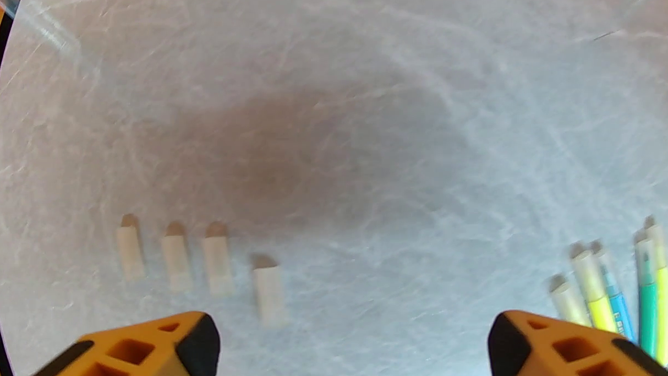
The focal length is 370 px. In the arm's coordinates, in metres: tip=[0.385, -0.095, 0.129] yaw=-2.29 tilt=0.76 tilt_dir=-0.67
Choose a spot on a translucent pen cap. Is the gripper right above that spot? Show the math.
Translucent pen cap: pixel (567, 300)
Where the gripper would land: (335, 282)
Offset right in the image ≈ 0.152 m
Offset up in the image ≈ -0.026 m
Image right, in the arm's axes = (cos(yaw), sin(yaw)) = (cos(-2.29), sin(-2.29)) = (-0.659, -0.752)
Image up, in the arm's axes = (-sin(yaw), cos(yaw)) = (0.752, -0.659)
Move = offset right × image right + offset up × image up = 0.152 × (-0.659, -0.752) + (-0.026) × (0.752, -0.659) = (-0.120, -0.097) m
Target = tip + move = (0.385, -0.095) + (-0.120, -0.097) = (0.265, -0.192) m
Distance to move = √((-0.120)² + (-0.097)²) = 0.154 m
Lined up (within 0.02 m)? 0.154 ≥ 0.02, so no
